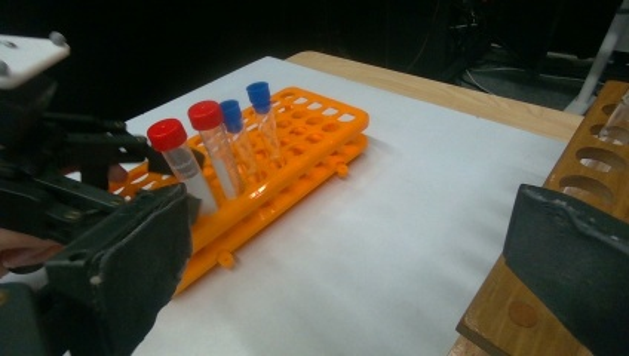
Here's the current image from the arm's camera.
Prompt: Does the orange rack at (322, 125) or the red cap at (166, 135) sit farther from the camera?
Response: orange rack

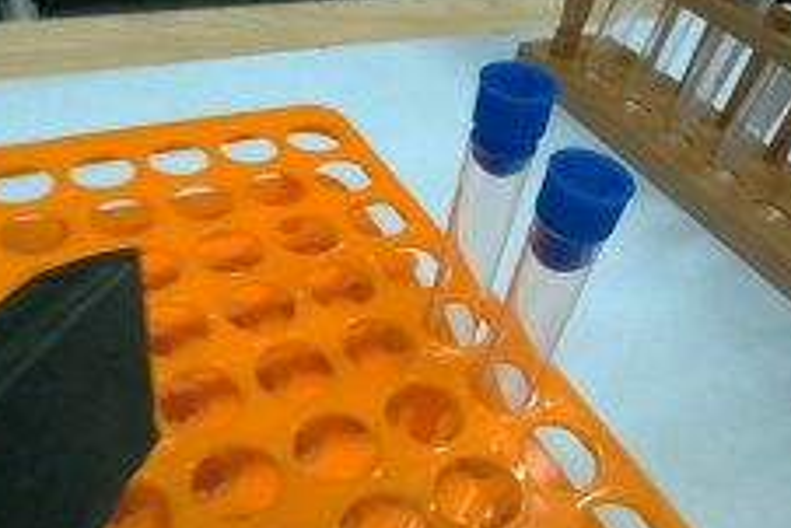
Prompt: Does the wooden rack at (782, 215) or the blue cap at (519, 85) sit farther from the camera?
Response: wooden rack

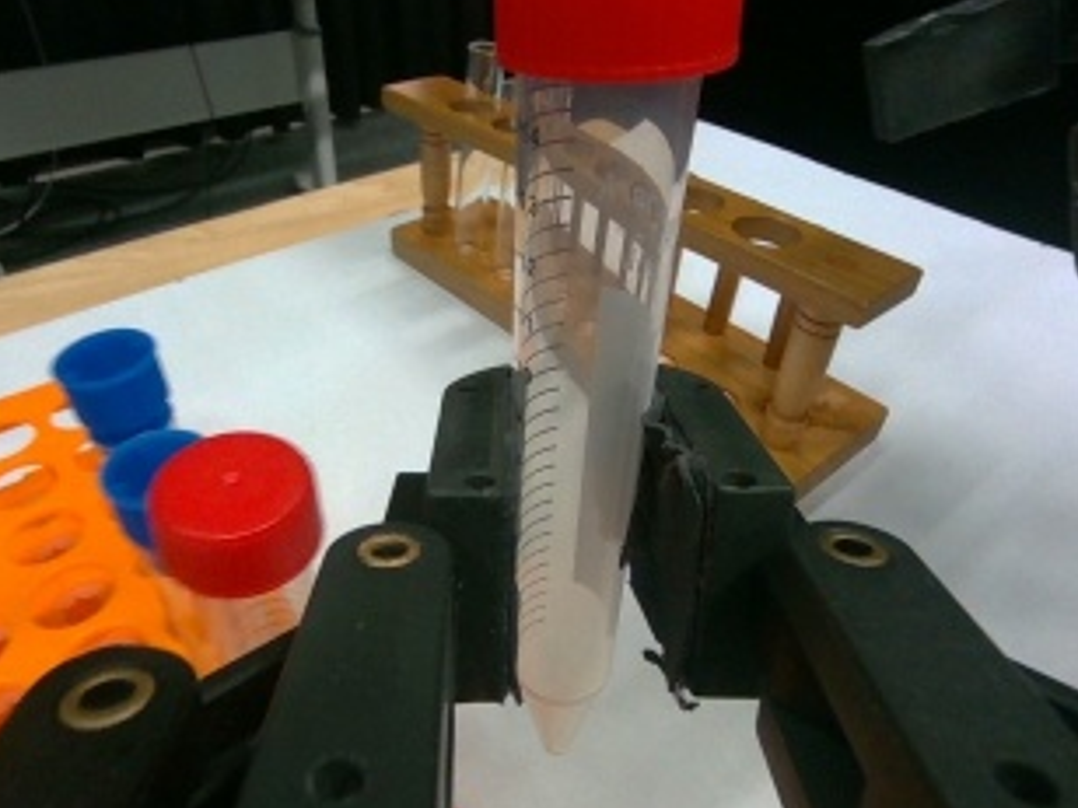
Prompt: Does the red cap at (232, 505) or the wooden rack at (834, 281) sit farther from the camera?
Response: wooden rack

